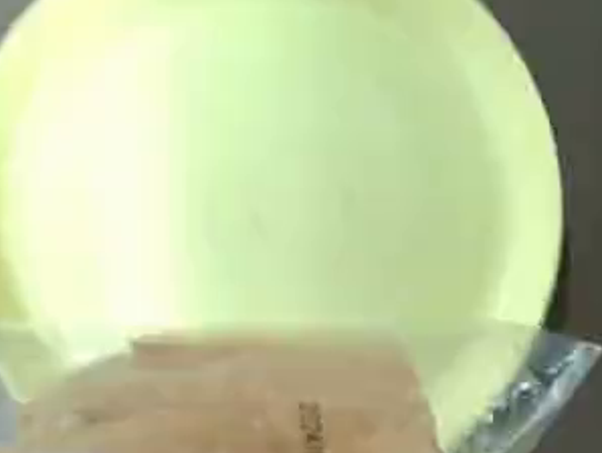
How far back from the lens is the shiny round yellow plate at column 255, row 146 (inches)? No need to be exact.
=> 10 in
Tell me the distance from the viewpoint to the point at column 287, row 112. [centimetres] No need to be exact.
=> 26 cm
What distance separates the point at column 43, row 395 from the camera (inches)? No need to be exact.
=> 6 in
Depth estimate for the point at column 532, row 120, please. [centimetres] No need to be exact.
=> 25 cm
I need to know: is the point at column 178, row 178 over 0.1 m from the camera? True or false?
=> true
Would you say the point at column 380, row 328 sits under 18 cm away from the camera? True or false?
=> false
